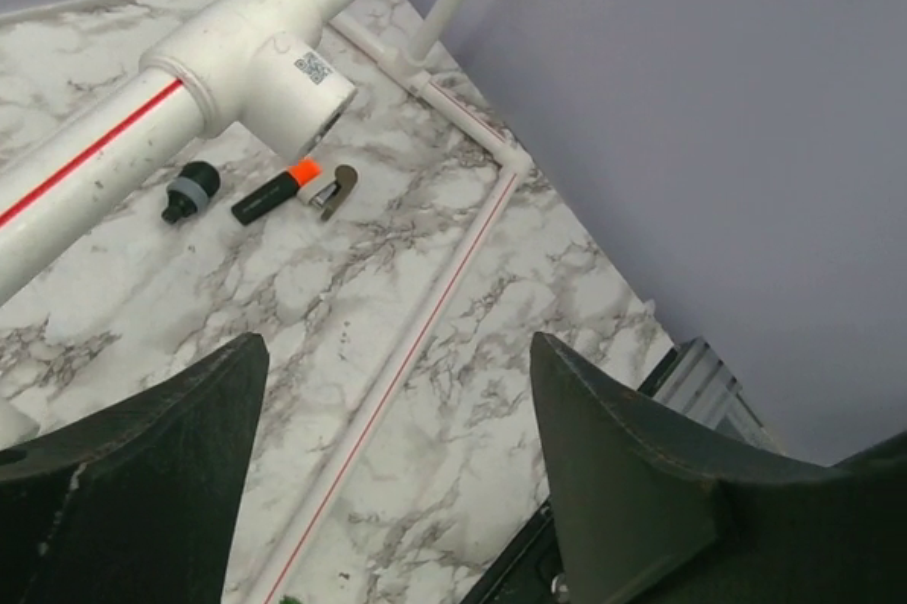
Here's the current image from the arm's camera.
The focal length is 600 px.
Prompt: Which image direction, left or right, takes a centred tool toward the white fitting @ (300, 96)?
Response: Left

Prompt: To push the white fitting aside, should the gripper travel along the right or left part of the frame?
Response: Left

